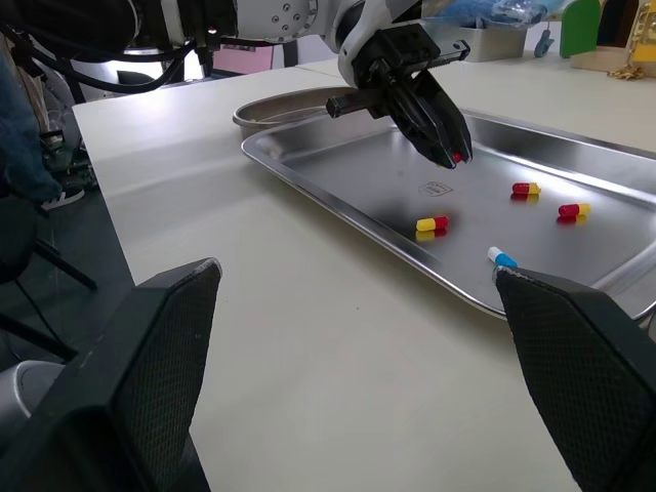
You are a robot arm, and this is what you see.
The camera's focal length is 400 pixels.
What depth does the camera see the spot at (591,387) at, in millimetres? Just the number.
66
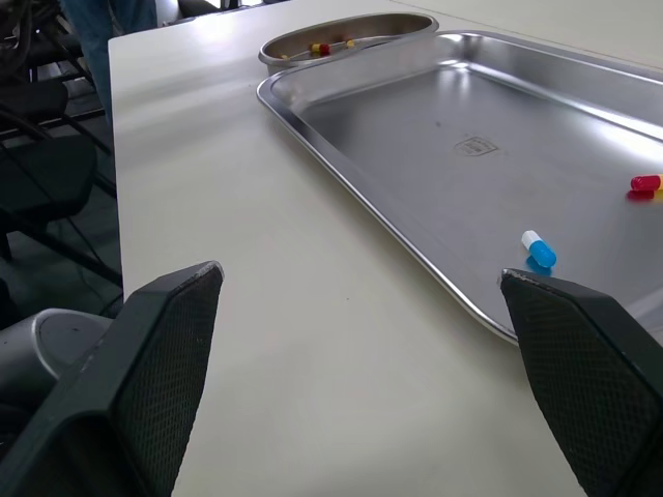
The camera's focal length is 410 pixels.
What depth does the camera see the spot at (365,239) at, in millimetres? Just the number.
191
